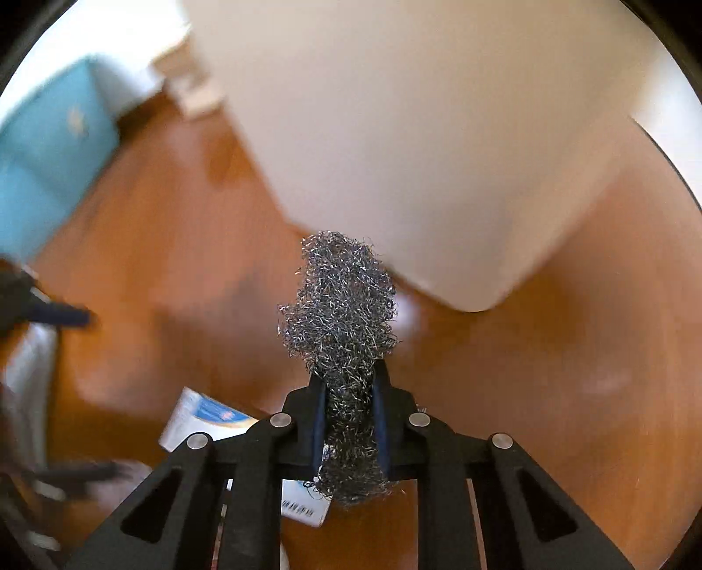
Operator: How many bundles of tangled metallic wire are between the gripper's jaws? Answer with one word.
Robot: One
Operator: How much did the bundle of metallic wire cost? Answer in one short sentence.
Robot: I can't tell its price from the photo.
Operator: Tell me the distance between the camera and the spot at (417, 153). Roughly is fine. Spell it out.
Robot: eighty-seven millimetres
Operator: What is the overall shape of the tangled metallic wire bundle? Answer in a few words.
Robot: Long and narrow, with uneven edges
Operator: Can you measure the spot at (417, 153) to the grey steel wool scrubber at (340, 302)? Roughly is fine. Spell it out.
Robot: sixty-seven millimetres
